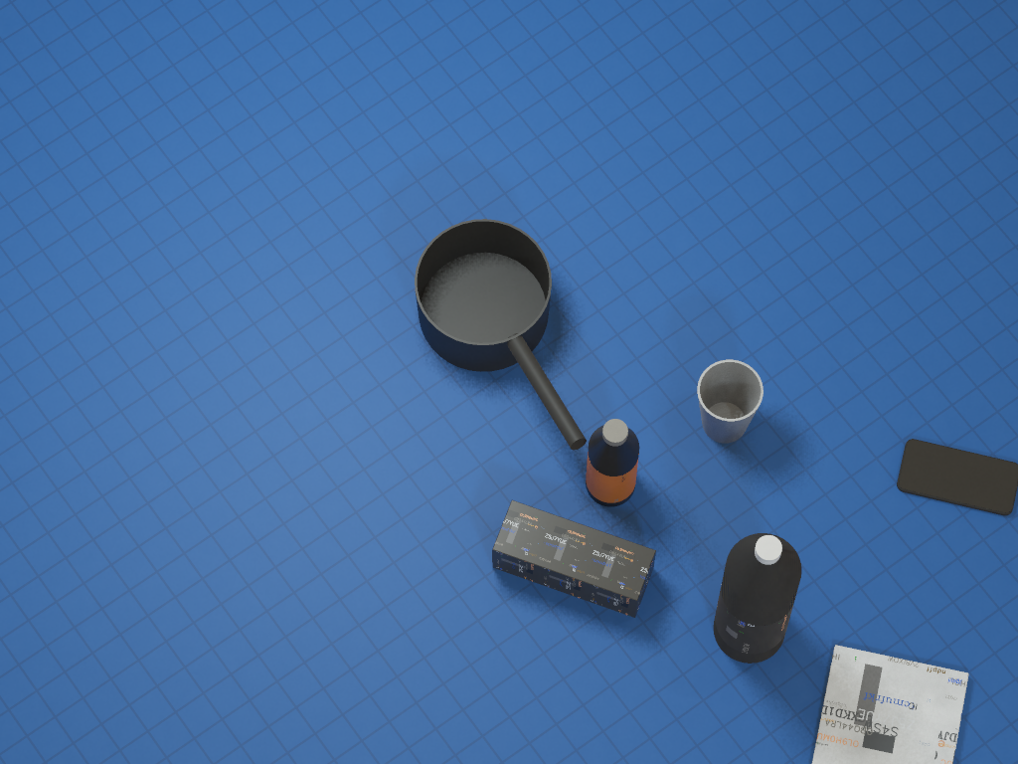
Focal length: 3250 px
<question>Estimate depth: the cup located at (729, 399).
1. 189 centimeters
2. 405 centimeters</question>
<answer>2.</answer>
<question>At what distance from the camera does the pot located at (490, 305) appear?
1. 187 centimeters
2. 1981 centimeters
3. 410 centimeters
4. 901 centimeters</question>
<answer>3.</answer>
<question>Guess how far the bottle located at (757, 597) is from the lens.
1. 786 centimeters
2. 175 centimeters
3. 371 centimeters
4. 1665 centimeters</question>
<answer>3.</answer>
<question>Measure how far the bottle located at (757, 597) and pixel (564, 589) are from each other.
1. 33 centimeters
2. 20 centimeters
3. 53 centimeters</question>
<answer>1.</answer>
<question>What's the depth of pixel (538, 511) in this frame?
1. 393 centimeters
2. 774 centimeters</question>
<answer>1.</answer>
